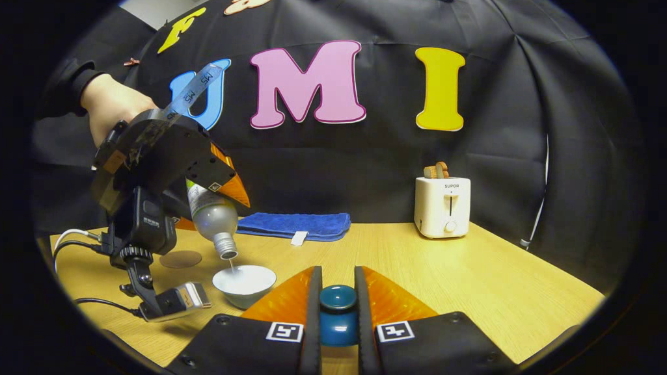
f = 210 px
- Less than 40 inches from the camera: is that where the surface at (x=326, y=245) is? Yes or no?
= Yes
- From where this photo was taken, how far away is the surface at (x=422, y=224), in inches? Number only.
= 20
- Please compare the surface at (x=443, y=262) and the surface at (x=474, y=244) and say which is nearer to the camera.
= surface at (x=443, y=262)
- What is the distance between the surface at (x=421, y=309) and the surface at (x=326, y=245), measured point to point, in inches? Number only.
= 17
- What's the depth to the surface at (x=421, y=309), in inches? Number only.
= 3
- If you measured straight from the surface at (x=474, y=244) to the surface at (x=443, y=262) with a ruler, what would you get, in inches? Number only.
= 5
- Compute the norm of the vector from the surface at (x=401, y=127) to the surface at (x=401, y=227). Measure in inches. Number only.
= 14
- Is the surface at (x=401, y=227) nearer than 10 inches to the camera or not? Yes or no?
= No
